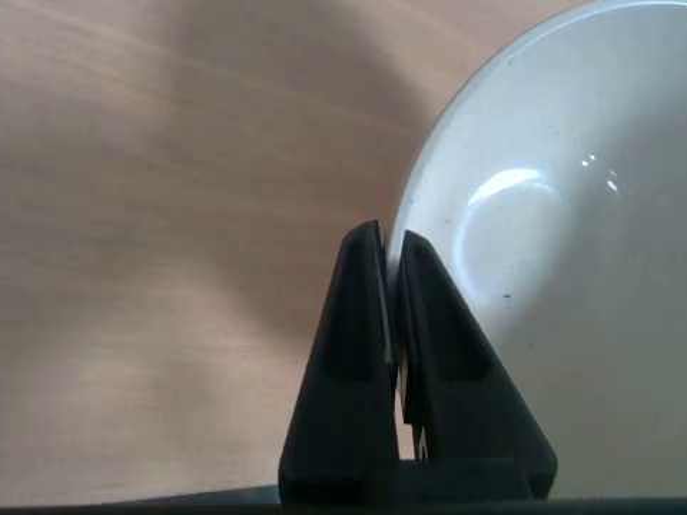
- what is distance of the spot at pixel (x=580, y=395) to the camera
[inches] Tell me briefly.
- About 7.1 in.
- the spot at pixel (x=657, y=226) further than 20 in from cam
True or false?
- false
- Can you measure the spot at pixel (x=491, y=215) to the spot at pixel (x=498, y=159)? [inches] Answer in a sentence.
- It comes to 0.9 in.
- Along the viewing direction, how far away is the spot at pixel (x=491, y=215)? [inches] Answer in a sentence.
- The camera is 7.3 in from the spot at pixel (x=491, y=215).
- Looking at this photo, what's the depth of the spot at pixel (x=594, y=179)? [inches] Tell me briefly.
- Somewhere near 7.5 in.
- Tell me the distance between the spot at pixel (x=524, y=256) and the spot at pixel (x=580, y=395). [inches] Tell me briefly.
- Approximately 2.3 in.
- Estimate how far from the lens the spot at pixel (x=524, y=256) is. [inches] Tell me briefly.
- About 7.6 in.
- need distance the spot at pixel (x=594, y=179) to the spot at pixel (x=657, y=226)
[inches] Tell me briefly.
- About 1.3 in, straight-line.
